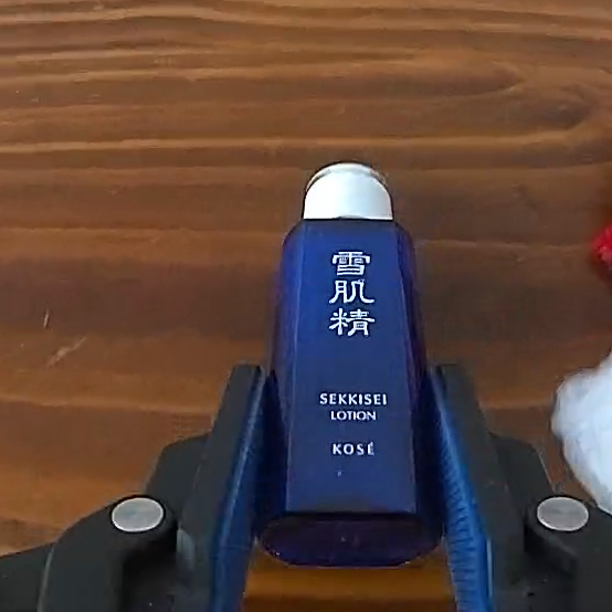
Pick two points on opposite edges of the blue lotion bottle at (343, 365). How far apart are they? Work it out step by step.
True span ≈ 2.6 cm
Endpoints: (268, 365), (426, 365)
Span in pixels = 426 − 268 = 158 px
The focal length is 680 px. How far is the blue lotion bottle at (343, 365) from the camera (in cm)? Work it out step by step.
Depth = focal length × true span / span in pixels = 680 × 2.6 / 158 = 11.2 cm
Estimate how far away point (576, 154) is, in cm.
18.2
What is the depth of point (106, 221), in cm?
16.5
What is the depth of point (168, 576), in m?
0.070
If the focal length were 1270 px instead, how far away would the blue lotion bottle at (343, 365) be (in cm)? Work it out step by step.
Depth = focal length × true span / span in pixels = 1270 × 2.6 / 158 = 20.9 cm
